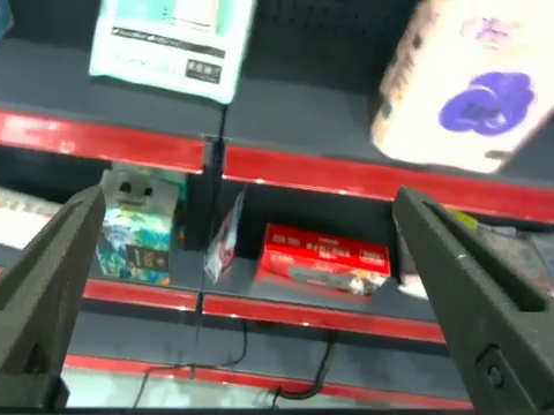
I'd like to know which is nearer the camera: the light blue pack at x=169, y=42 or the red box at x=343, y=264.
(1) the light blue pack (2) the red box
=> 1
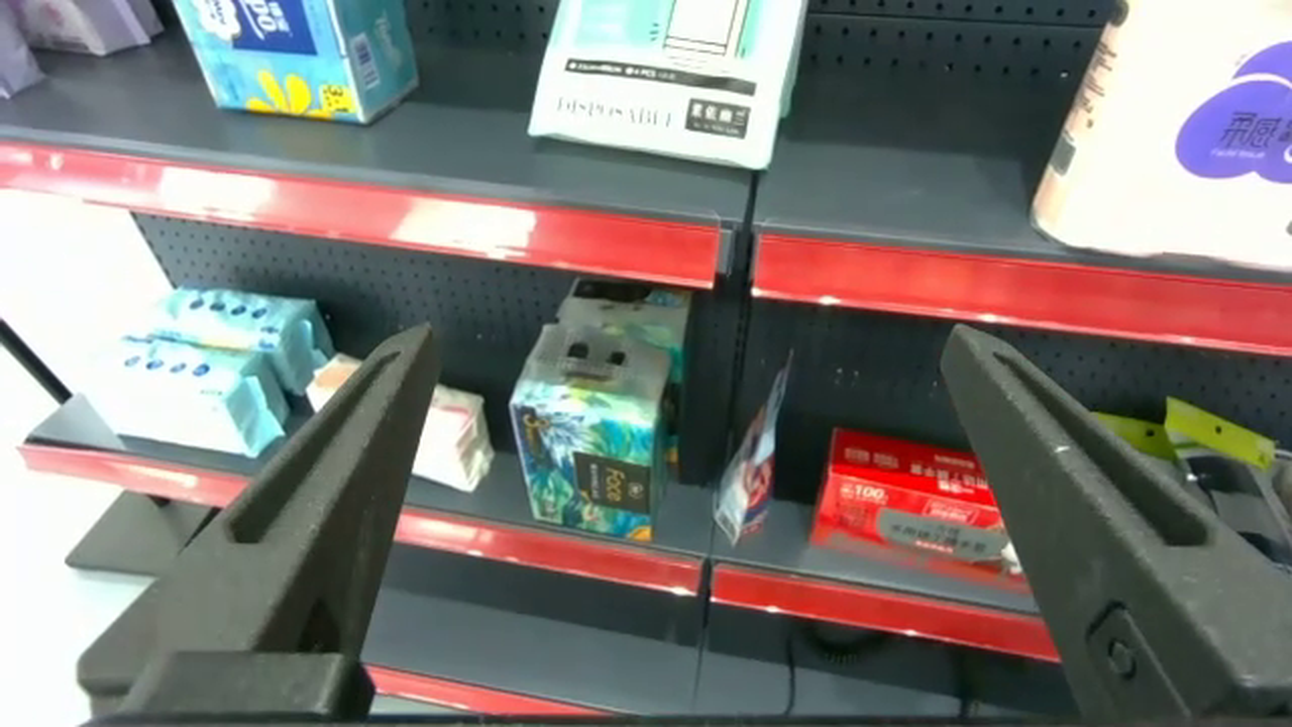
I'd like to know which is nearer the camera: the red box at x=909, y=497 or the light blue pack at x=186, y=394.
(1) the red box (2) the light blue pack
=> 1
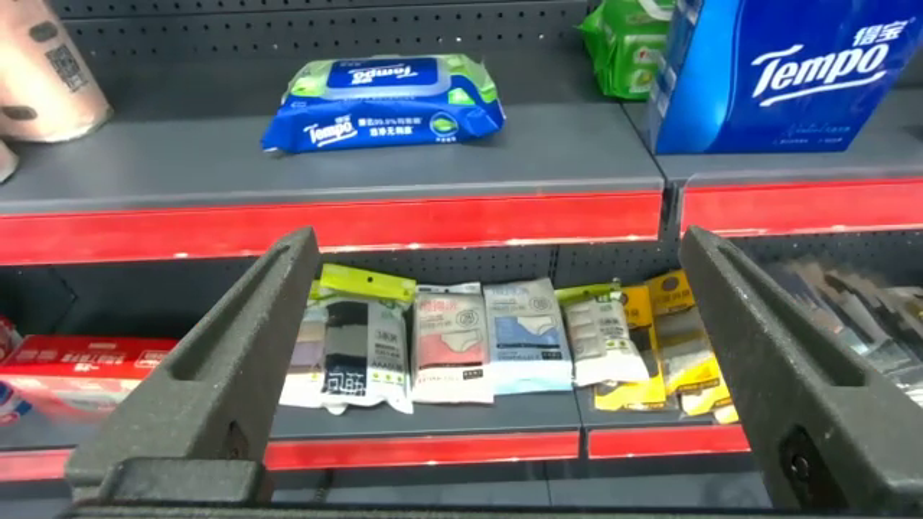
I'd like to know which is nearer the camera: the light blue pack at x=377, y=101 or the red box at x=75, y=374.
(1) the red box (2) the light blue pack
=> 2
